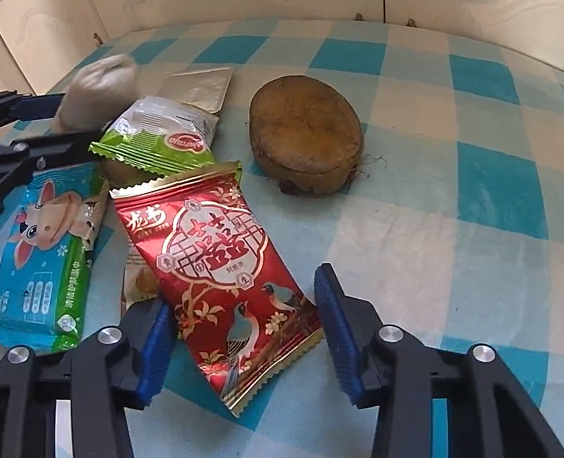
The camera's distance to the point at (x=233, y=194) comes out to 4.7in.
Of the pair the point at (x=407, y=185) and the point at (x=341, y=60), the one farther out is the point at (x=341, y=60).
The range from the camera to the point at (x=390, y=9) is 9.6in.
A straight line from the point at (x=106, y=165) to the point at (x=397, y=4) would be 11.1in long.
